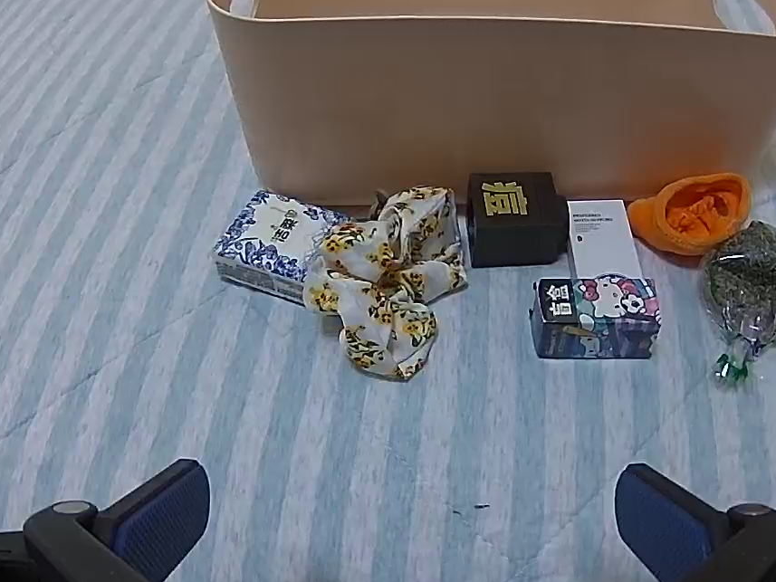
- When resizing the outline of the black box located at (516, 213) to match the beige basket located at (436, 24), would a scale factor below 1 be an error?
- Yes.
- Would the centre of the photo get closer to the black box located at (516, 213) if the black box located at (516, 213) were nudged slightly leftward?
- Yes.
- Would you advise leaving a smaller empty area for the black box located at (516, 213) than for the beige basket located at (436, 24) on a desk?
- Yes.
